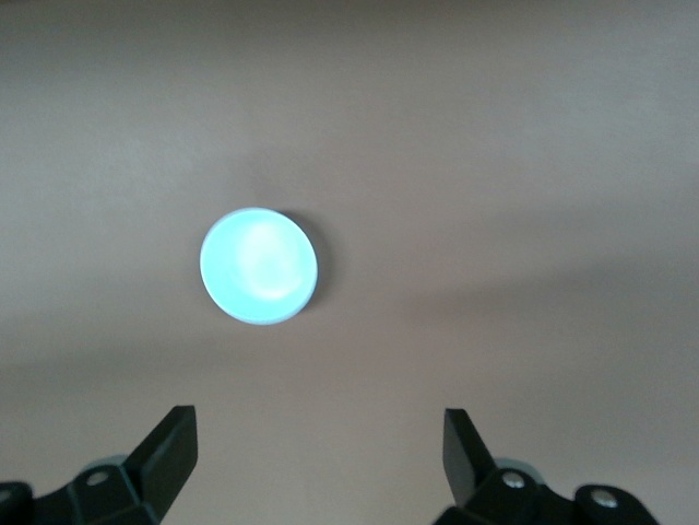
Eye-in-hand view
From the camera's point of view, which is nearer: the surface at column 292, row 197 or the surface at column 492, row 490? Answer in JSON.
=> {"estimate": "surface at column 492, row 490"}
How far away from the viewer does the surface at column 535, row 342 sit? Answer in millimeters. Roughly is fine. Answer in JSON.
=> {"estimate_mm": 485}
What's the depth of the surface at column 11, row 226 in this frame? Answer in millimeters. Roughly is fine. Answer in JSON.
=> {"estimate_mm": 479}
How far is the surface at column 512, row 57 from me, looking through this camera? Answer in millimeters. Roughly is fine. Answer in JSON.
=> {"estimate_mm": 427}
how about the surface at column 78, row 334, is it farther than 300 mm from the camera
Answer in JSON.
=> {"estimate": true}
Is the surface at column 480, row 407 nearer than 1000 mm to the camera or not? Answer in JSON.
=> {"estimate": true}
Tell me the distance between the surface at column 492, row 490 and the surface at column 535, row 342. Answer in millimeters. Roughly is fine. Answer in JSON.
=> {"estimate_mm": 424}
